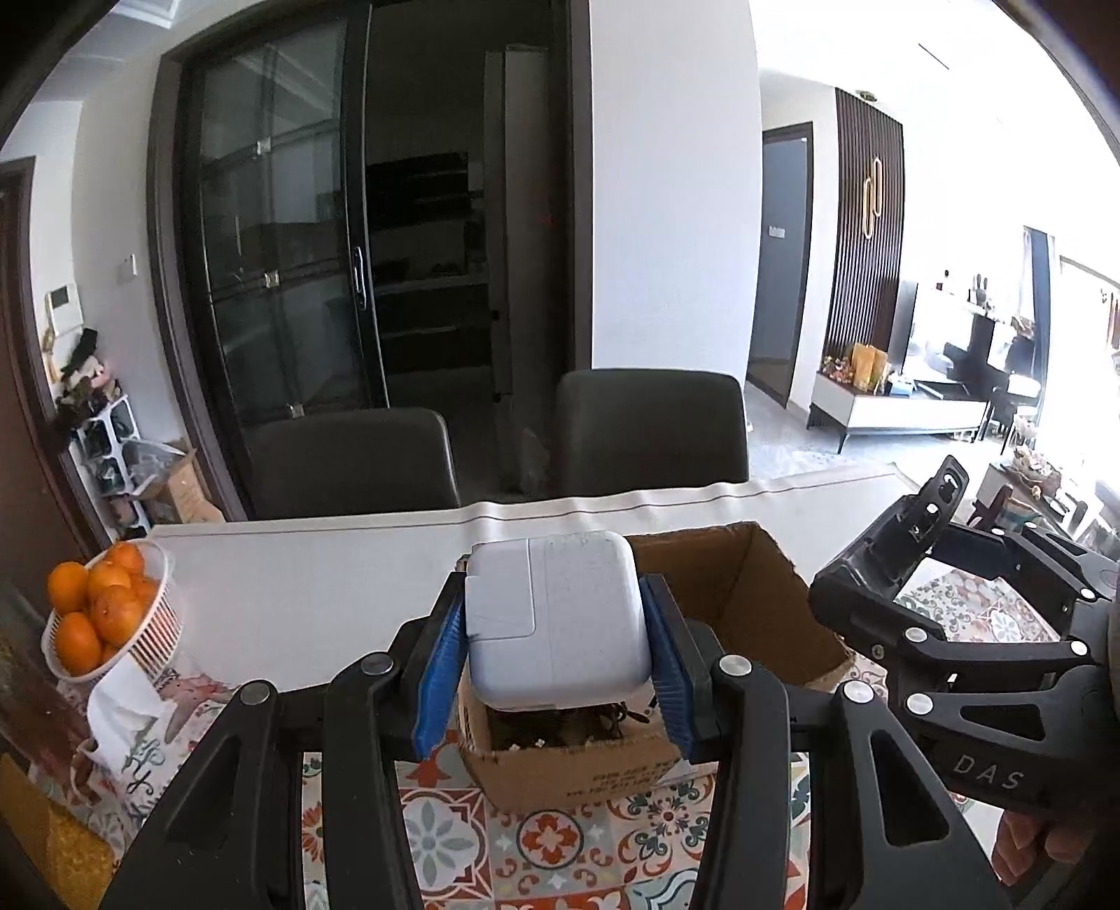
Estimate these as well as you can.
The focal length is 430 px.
- estimated depth of the white charger: 0.100 m
- camera-to-cardboard box at pixel 729,576 distance: 0.350 m
- real distance the cardboard box at pixel 729,576 to the white charger at pixel 554,607: 0.299 m
- object width the white charger: 0.042 m
